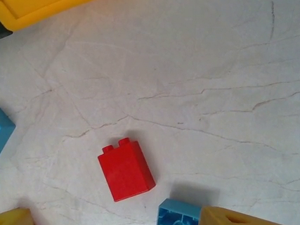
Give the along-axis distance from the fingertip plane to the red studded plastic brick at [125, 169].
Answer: 0.103 metres
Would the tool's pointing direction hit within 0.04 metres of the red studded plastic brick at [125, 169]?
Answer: no
